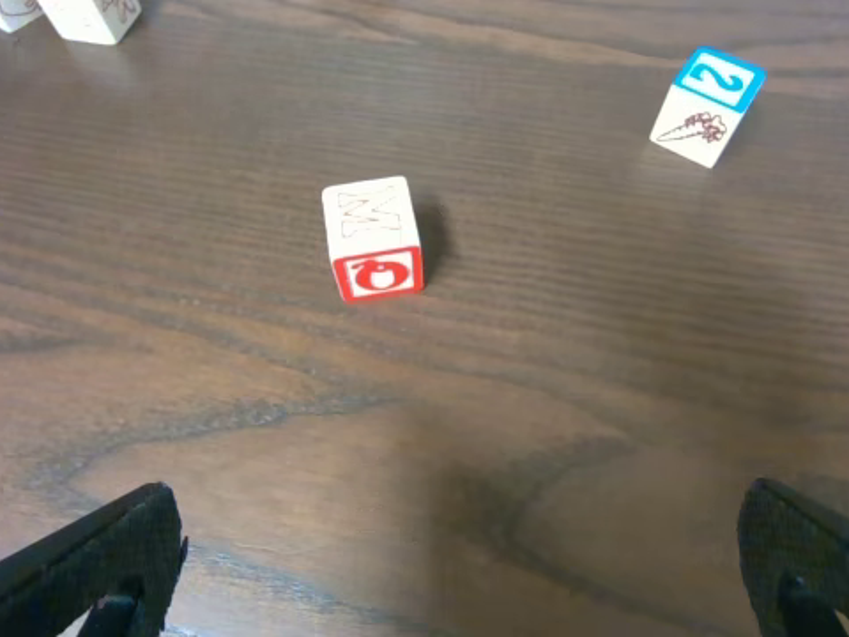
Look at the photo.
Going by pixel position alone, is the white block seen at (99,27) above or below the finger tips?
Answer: Above.
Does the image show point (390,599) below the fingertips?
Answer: Yep.
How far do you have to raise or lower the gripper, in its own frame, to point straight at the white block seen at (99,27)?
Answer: 84 millimetres up.
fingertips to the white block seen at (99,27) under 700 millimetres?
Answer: Yep.
